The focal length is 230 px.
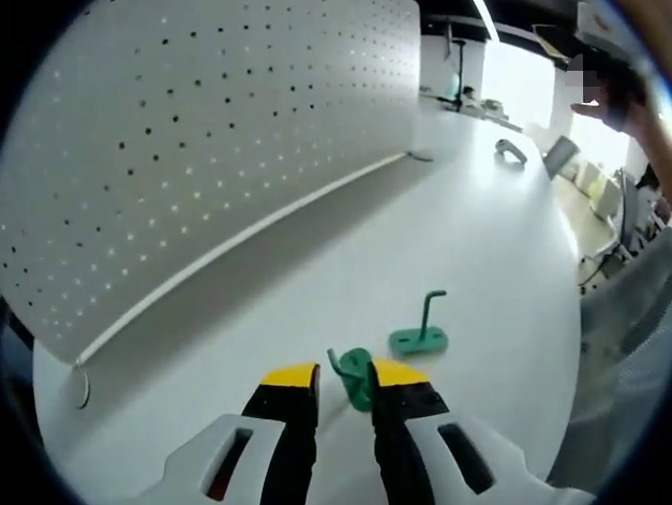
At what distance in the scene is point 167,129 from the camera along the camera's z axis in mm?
129

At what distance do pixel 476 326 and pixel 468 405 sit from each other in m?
0.07

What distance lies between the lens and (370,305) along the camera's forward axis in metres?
0.18

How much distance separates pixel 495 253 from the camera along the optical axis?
21.6 cm

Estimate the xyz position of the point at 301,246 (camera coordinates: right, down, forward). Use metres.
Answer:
(-0.036, -0.007, 0.236)

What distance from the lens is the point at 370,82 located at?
0.27 metres

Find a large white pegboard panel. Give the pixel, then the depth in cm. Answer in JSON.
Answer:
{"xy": [208, 132], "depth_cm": 16.0}

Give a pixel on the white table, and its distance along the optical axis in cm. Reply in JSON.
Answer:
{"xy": [465, 240], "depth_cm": 23.4}

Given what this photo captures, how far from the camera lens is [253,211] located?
0.24m

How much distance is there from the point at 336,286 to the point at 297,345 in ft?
0.20

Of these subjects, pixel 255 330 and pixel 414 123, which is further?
pixel 414 123

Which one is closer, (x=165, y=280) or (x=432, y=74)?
(x=165, y=280)

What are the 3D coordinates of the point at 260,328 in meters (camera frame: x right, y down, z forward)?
(-0.059, 0.059, 0.165)

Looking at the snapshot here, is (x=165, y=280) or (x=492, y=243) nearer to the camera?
(x=165, y=280)

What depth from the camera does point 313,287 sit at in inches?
7.67

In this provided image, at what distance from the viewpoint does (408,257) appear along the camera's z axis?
218 millimetres

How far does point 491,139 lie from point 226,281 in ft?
3.34

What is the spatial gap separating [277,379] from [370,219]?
216 mm

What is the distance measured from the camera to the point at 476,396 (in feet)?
0.37
